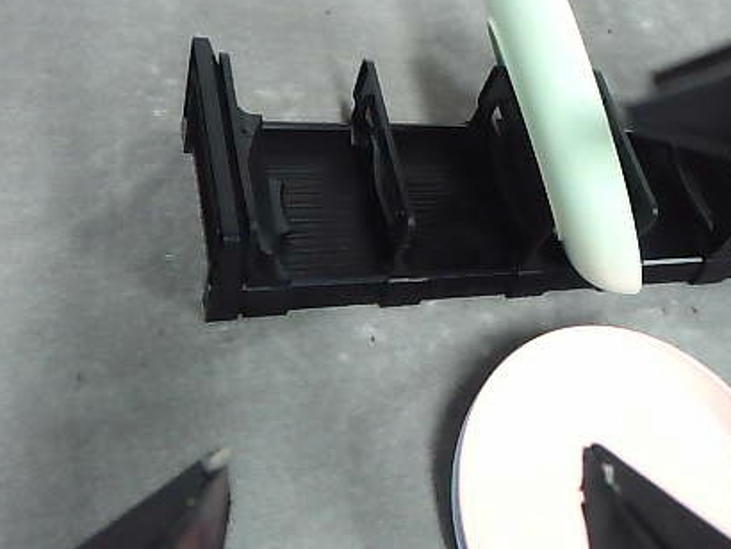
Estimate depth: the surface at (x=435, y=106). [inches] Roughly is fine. Roughly 21 inches from the viewpoint.
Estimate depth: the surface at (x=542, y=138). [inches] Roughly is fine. Roughly 14 inches from the viewpoint.
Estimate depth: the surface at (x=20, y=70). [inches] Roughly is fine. Roughly 18 inches from the viewpoint.
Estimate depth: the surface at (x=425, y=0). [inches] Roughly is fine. Roughly 23 inches from the viewpoint.
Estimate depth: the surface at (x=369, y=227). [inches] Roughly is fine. Roughly 18 inches from the viewpoint.
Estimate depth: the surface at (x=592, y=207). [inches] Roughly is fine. Roughly 14 inches from the viewpoint.
